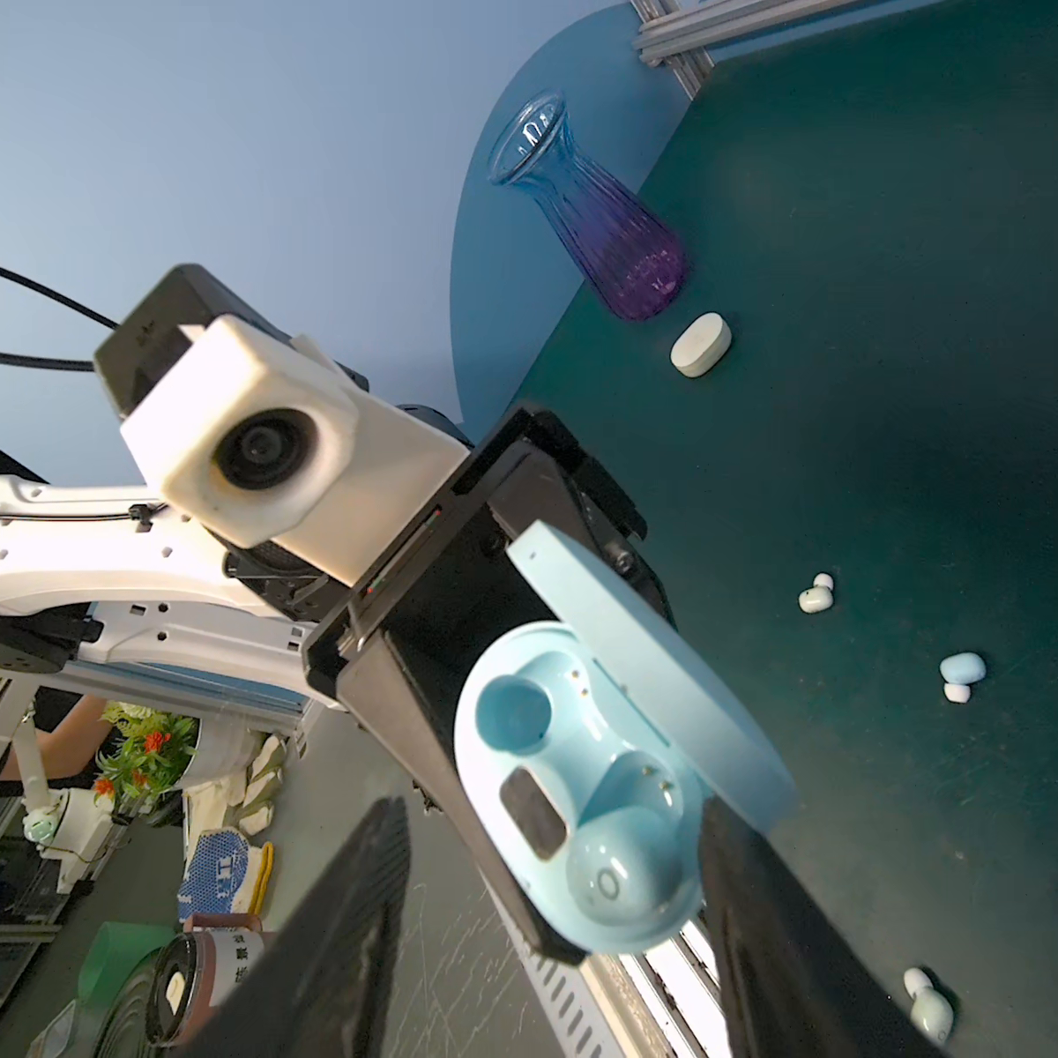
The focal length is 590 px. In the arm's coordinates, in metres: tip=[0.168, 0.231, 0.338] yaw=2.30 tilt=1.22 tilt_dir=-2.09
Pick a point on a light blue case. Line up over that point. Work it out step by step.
Light blue case: pixel (589, 703)
Where the gripper would land: (602, 843)
Error right in the picture ≈ -0.001 m
Error up in the picture ≈ 0.023 m
Picture right, in the arm's axes = (cos(yaw), sin(yaw)) = (cos(2.30), sin(2.30)) = (-0.666, 0.746)
Picture up, in the arm's axes = (-sin(yaw), cos(yaw)) = (-0.746, -0.666)
Move = error right · picture right + error up · picture up = -0.001 · (-0.666, 0.746) + 0.023 · (-0.746, -0.666) = (-0.016, -0.016) m
Goal = tip + move = (0.168, 0.231) + (-0.016, -0.016) = (0.152, 0.215) m
Length of the move = √((-0.016)² + (-0.016)²) = 0.023 m
Lined up before the move (within 0.02 m)? 0.023 ≥ 0.02, so no
